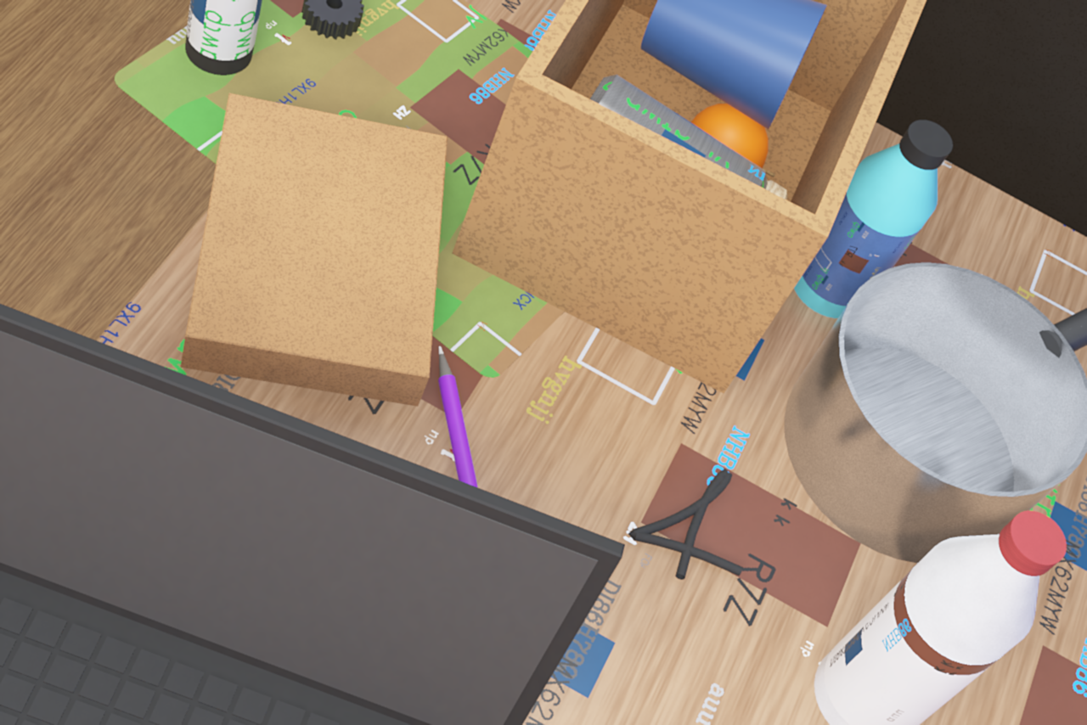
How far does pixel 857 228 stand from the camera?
1072 millimetres

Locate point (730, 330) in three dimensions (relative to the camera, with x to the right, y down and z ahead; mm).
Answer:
(117, -20, 1032)

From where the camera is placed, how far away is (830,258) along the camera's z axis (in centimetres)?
110.2

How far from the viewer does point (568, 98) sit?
37.36 inches

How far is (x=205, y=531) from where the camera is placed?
0.805 m

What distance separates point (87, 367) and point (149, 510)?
96 mm

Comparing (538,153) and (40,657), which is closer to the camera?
(40,657)

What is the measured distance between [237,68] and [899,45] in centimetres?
43.8

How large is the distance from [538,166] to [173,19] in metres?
1.530

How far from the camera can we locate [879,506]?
1.009 metres

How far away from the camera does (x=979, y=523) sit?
1002 millimetres

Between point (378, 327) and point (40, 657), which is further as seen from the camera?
point (378, 327)

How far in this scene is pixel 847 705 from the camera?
0.945 m

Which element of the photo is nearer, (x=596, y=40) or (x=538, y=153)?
(x=538, y=153)

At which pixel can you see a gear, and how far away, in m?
[333,17], 1.151 m

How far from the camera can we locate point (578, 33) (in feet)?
3.418

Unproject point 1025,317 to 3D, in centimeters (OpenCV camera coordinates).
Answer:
(31.2, -2.9, 106.9)

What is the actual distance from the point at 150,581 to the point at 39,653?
71mm
